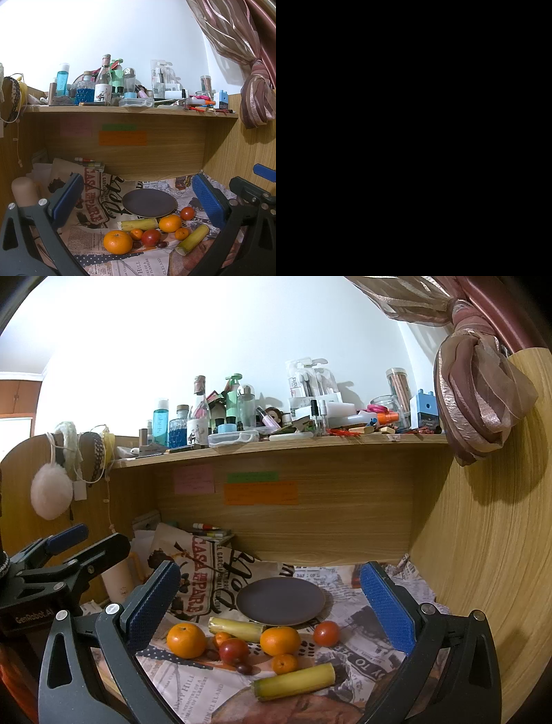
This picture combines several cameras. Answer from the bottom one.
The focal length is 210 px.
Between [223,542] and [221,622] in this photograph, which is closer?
[221,622]

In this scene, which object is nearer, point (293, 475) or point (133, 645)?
point (133, 645)

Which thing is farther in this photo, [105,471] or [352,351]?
[352,351]

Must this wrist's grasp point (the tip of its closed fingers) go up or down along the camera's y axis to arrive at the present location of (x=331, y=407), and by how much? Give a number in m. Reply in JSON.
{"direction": "up", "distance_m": 0.208}

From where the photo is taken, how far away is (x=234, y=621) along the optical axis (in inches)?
13.49

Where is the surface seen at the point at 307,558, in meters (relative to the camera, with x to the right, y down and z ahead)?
(0.105, 0.152, 0.574)

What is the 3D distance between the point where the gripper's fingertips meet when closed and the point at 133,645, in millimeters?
93

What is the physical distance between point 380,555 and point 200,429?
54.1 cm

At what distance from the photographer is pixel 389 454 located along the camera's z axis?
18.51 inches

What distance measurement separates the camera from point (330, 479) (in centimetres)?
52.2

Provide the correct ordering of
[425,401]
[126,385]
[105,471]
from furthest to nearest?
[126,385] → [105,471] → [425,401]

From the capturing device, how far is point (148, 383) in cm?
61.4

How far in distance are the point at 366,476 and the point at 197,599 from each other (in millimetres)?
514

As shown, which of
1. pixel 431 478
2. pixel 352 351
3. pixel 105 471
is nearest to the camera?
pixel 431 478

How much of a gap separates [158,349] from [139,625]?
0.92 m

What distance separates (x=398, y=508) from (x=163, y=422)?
66.4cm

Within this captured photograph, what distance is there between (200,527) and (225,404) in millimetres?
354

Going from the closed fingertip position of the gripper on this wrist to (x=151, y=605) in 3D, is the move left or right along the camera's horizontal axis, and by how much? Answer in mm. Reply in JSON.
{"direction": "left", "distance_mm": 51}

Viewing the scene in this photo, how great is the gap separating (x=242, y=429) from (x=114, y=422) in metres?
0.68

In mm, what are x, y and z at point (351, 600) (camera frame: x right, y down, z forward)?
(185, 221, 429)

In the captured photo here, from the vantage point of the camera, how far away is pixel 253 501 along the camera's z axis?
22.91 inches

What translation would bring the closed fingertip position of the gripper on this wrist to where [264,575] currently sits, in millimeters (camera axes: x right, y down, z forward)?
(-15, 153, 423)

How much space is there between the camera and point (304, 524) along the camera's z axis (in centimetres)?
55.9

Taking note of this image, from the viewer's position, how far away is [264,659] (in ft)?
0.91

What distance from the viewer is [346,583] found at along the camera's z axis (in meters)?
0.51

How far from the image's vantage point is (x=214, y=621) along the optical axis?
1.125 feet

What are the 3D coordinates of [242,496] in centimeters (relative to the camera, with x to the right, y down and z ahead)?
(-7.9, -2.1, 58.7)
